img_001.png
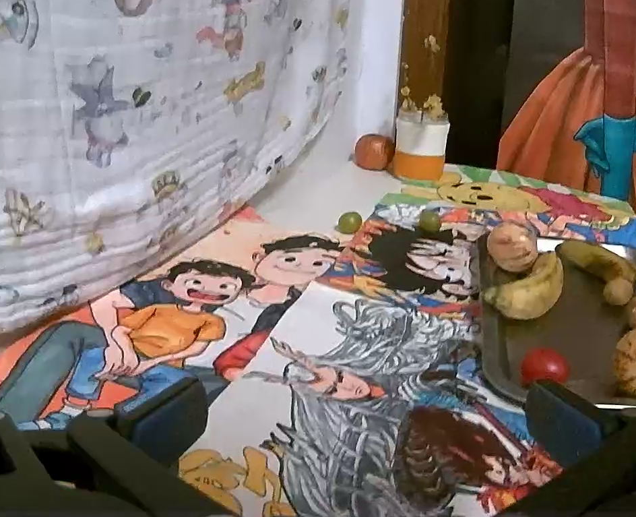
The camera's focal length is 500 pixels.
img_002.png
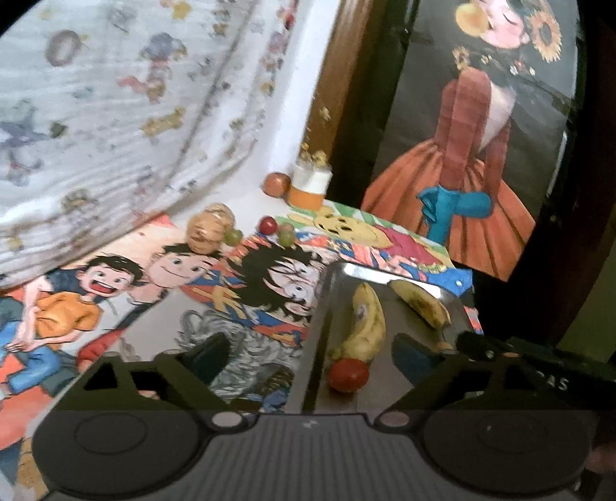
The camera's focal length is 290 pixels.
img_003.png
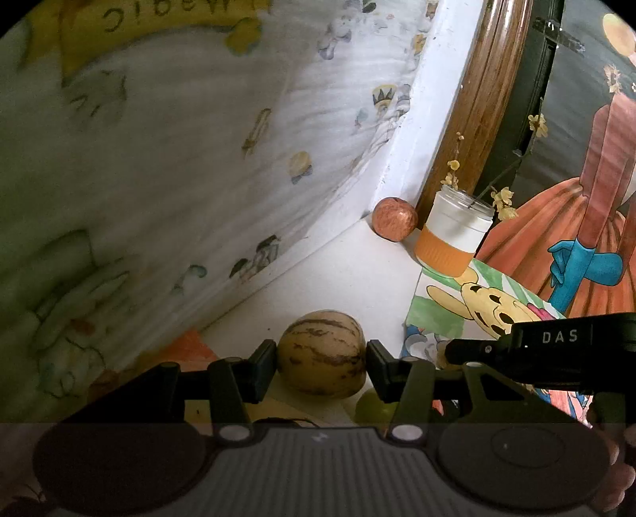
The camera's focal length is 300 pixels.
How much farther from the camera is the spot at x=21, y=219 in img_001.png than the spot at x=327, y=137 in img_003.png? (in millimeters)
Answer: 115 mm
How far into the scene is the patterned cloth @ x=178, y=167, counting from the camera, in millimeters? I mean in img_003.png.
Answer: approx. 72 mm
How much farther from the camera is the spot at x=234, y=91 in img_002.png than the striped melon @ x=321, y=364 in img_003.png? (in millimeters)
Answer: 278 mm
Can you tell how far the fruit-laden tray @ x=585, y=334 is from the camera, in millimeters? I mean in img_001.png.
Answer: approx. 366 mm
